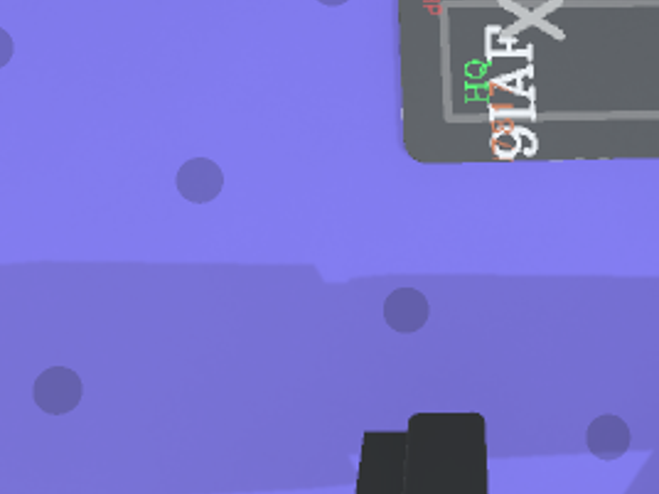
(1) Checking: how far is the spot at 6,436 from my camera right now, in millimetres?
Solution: approx. 142 millimeters
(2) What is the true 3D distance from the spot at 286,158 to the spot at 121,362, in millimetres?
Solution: approx. 34 millimeters
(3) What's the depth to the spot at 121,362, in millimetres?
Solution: approx. 143 millimeters
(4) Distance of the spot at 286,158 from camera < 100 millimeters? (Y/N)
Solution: N
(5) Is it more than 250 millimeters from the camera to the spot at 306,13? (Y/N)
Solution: N
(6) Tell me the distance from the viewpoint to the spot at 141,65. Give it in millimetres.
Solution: approx. 146 millimeters
